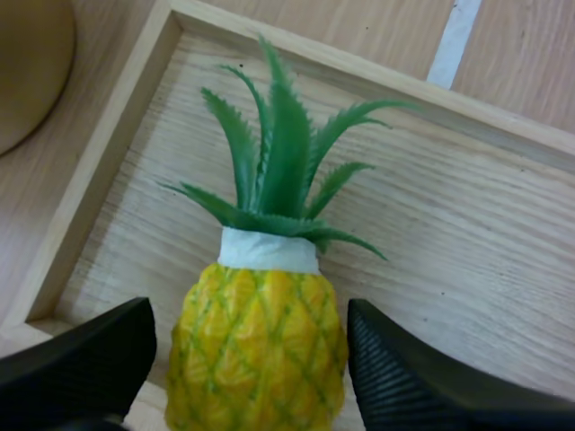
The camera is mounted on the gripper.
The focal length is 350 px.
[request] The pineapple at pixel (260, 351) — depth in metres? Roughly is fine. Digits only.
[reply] 0.09
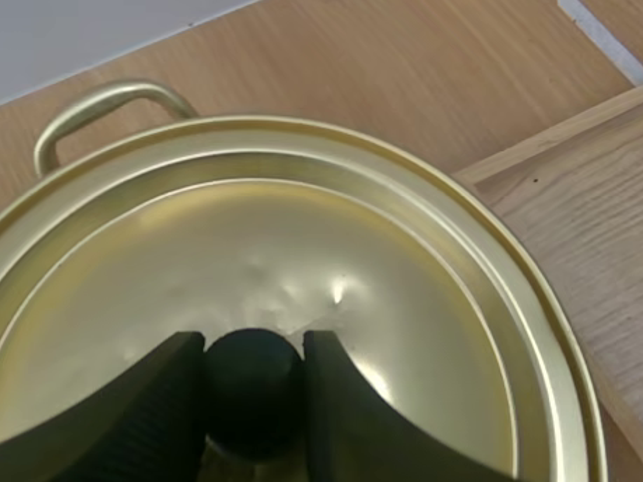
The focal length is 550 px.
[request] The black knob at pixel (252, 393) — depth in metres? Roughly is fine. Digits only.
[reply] 0.11
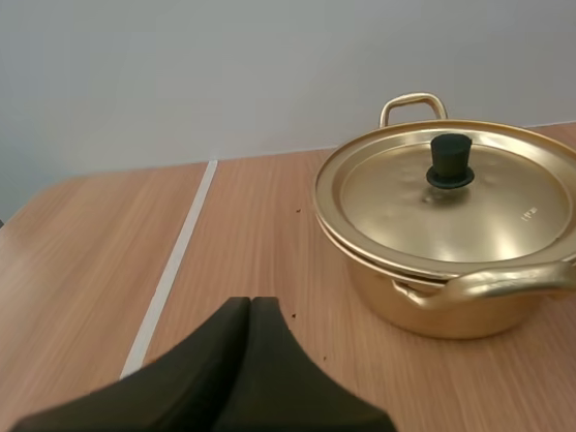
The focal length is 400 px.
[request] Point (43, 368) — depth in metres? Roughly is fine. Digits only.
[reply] 0.28
